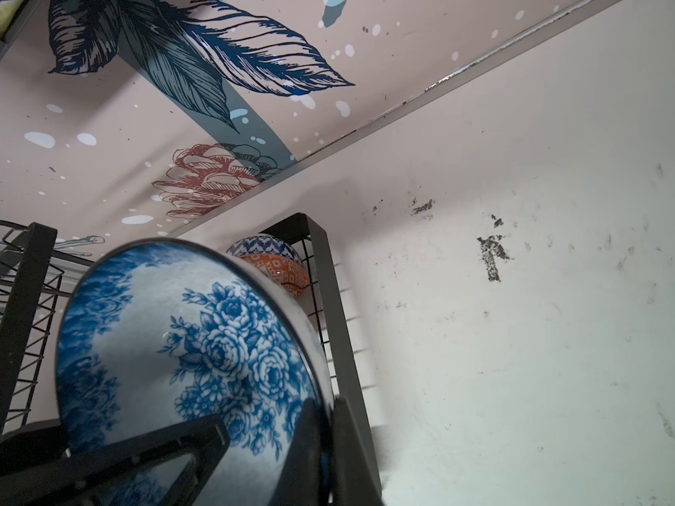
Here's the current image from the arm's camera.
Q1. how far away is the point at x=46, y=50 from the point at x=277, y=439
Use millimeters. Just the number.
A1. 471

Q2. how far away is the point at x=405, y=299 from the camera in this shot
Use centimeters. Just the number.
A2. 32.9

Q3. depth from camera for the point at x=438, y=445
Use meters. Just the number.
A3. 0.274

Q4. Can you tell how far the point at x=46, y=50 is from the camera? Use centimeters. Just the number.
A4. 31.3

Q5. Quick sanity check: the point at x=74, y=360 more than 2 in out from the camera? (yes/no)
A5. Yes.

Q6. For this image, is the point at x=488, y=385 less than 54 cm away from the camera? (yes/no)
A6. Yes.

